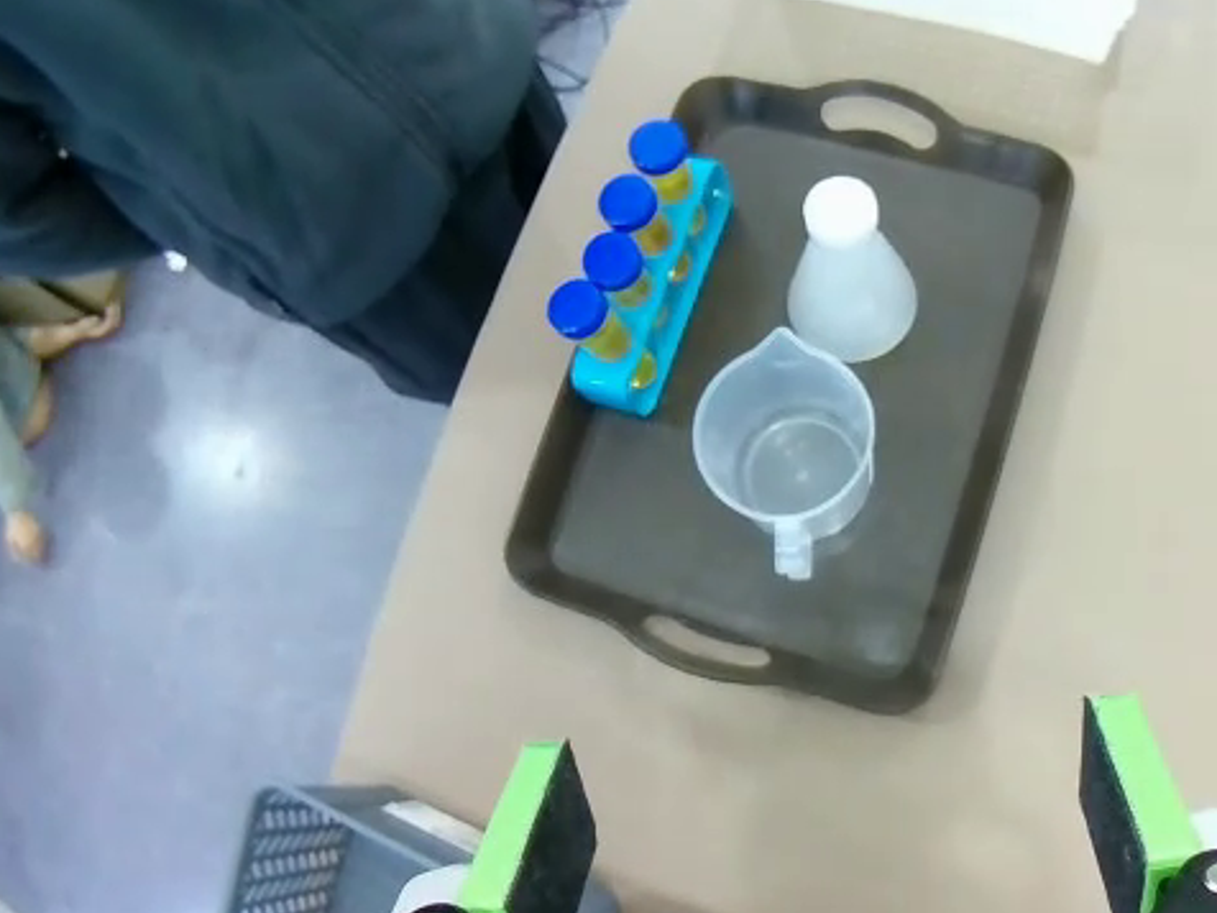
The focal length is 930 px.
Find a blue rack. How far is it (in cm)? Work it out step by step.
Location: (655, 323)
Edge pixels: (606, 404), (705, 157)
Size in pixels = sqrt((705 - 606)^2 + (404 - 157)^2) = 266 px
Actual size: about 17.7 cm
Depth = focal length * actual size / size in pixels = 930 * 17.7 / 266 = 61.9 cm
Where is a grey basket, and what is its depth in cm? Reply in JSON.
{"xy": [325, 860], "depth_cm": 56.4}
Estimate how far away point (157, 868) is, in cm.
156.5
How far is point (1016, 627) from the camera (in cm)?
55.8
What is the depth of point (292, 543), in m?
1.65
